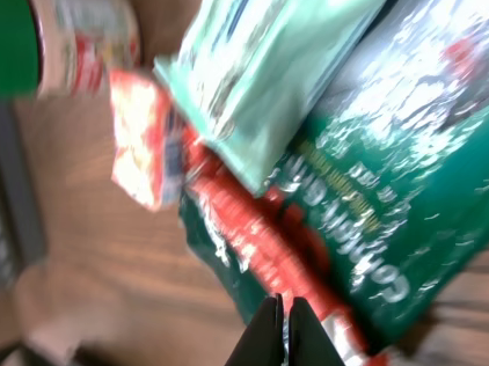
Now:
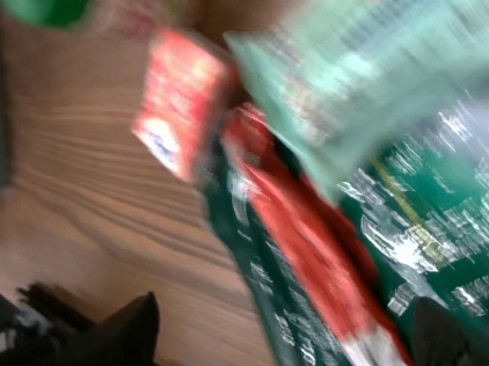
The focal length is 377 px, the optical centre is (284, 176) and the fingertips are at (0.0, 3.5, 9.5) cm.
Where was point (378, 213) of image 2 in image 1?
[313, 197]
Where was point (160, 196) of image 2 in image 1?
[154, 233]
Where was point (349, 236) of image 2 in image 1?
[297, 228]
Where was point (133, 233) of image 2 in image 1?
[139, 274]
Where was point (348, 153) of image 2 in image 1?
[260, 137]
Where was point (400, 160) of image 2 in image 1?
[318, 136]
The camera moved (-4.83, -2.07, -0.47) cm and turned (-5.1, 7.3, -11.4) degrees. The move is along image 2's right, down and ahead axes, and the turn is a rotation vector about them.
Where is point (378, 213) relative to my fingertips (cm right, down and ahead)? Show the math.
In image 1: (313, 197)
Lens distortion: small
With the camera's turn undone = (313, 197) rotated by (5.1, -7.3, 11.4) degrees = (264, 164)
Disparity in x = 264 - 378 = -114 px
Pixels from centre = 264 - 284 = -20 px
Depth = (focal length · move right - pixels from centre · move ahead) / disparity = (377 · (-4.83) - (-20) · (-0.47)) / (-114) = (-1820.91 - 9.4) / (-114) = -1830.31 / (-114) = 16.1 cm
Right of the camera = (x - centre x) · depth / focal length = (378 - 284) · 16.1 / 377 = 4.0 cm
Down from the camera = (y - centre y) · depth / focal length = (213 - 176) · 16.1 / 377 = 1.6 cm
Offset = (right, down, depth) - fingertips = (4.0, 1.6, 16.1) - (0.0, 3.5, 9.5) = (4.0, -1.9, 6.6) cm
Would the fingertips close on that exact spot? no
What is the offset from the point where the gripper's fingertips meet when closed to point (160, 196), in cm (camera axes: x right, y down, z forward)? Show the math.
In image 1: (154, 233)
Lens distortion: small
With the camera's turn undone = (154, 233) rotated by (5.1, -7.3, 11.4) degrees = (93, 168)
Disparity in x = 93 - 160 = -67 px
Pixels from centre = 93 - 284 = -191 px
Depth = (focal length · move right - pixels from centre · move ahead) / disparity = (377 · (-4.83) - (-191) · (-0.47)) / (-67) = (-1820.91 - 89.77) / (-67) = -1910.68 / (-67) = 28.5 cm
Right of the camera = (x - centre x) · depth / focal length = (160 - 284) · 28.5 / 377 = -9.4 cm
Down from the camera = (y - centre y) · depth / focal length = (196 - 176) · 28.5 / 377 = 1.5 cm
Offset = (right, down, depth) - fingertips = (-9.4, 1.5, 28.5) - (0.0, 3.5, 9.5) = (-9.4, -2.0, 19.0) cm
Would the fingertips close on that exact spot? no
